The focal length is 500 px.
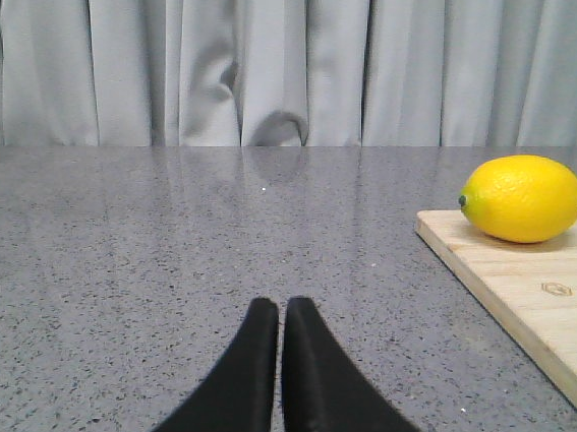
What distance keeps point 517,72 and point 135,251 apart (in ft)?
2.045

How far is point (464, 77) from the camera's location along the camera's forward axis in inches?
28.71

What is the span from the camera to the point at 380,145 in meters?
0.743

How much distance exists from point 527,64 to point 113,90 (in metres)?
0.591

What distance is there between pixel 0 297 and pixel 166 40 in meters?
0.440

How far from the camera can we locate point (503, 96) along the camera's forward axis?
0.755 metres

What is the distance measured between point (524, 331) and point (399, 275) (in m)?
0.098

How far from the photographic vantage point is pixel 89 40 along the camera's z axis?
2.101 ft

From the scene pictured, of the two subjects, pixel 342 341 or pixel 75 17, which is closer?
pixel 342 341

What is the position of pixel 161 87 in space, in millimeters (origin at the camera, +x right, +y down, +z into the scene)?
(-178, -179, 693)

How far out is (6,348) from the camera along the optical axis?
10.84 inches

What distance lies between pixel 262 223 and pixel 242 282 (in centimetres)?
10.7

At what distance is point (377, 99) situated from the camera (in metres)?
0.727

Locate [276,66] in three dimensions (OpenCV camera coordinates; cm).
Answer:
(-1.7, -20.4, 67.6)

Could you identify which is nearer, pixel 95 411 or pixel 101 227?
pixel 95 411

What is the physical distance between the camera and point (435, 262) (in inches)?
15.06

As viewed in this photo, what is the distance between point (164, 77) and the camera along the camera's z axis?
2.255 ft

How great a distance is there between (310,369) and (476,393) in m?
0.200

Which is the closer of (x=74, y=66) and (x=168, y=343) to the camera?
(x=168, y=343)

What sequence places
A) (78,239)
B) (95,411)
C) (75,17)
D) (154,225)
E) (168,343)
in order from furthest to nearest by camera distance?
(75,17), (154,225), (78,239), (168,343), (95,411)

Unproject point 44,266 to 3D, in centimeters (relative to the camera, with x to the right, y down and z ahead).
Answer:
(-17.5, 3.6, 36.3)

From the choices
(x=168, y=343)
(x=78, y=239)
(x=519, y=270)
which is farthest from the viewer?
(x=78, y=239)

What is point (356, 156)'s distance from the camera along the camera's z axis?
0.680 m
